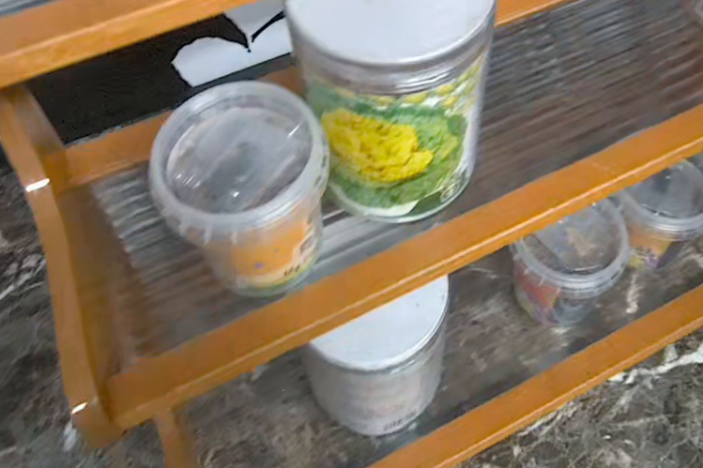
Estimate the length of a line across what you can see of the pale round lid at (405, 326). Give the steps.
Physical size ≈ 6.0 cm
Edge pixels: (333, 363), (445, 306)
Size in the image = √((445 − 333)² + (363 − 306)²) = 126 px
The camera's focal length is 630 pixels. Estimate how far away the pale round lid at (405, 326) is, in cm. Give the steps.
Distance from the camera = focal length × physical size ÷ size in the image = 630 × 6.0 ÷ 126 = 30.0 cm
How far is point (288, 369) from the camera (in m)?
0.417
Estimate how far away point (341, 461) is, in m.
0.382
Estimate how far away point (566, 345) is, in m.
0.419
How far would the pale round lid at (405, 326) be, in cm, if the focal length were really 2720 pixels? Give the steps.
Distance from the camera = focal length × physical size ÷ size in the image = 2720 × 6.0 ÷ 126 = 129.5 cm
